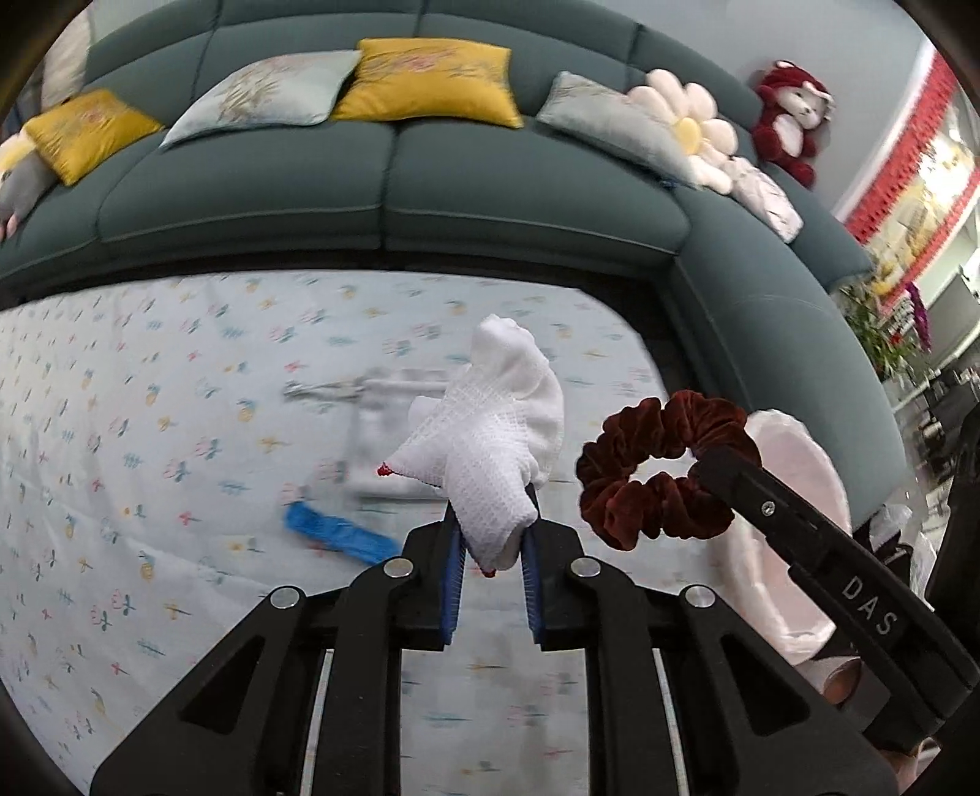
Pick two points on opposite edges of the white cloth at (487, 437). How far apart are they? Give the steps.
True size: about 4.4 cm
Edge pixels: (438, 402), (547, 479)
Apparent size = sqrt((547 - 438)^2 + (479 - 402)^2) = 133 px
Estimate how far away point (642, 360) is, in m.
0.344
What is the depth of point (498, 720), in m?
0.160
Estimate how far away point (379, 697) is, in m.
0.043
